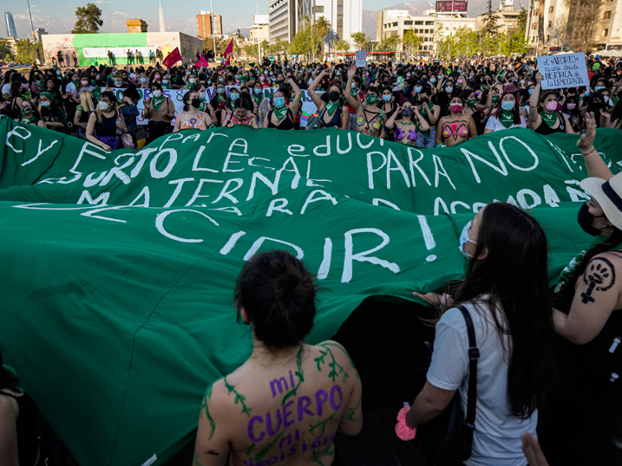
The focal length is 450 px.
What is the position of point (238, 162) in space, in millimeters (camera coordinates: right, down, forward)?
(-830, -814, 5188)

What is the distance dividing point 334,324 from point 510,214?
3.25ft

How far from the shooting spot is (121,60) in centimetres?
6807

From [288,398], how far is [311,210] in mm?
2426

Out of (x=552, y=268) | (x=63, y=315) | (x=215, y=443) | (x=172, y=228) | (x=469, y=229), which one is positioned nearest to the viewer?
(x=215, y=443)

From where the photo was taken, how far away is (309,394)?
145cm

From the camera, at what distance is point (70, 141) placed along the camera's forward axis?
592 centimetres

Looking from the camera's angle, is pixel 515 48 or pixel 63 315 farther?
pixel 515 48

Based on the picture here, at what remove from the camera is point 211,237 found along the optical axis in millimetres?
3239

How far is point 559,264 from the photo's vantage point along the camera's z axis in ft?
8.91

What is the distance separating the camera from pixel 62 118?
8890 mm

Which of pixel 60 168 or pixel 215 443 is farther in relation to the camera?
pixel 60 168

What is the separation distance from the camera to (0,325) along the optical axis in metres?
2.12

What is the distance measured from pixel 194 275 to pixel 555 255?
223cm

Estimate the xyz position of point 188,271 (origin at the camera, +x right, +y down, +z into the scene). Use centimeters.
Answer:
(-72, 23, 264)

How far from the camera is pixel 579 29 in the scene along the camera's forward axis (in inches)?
2363

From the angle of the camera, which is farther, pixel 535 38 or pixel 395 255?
pixel 535 38

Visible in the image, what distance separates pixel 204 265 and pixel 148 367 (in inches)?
30.2

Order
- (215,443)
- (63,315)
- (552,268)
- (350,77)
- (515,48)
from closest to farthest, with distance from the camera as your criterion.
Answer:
1. (215,443)
2. (63,315)
3. (552,268)
4. (350,77)
5. (515,48)

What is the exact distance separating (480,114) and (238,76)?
1558 cm

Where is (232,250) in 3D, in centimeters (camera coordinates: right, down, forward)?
(-54, 12, 313)

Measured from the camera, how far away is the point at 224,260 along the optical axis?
2950 mm

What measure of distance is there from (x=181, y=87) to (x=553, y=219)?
1534 centimetres
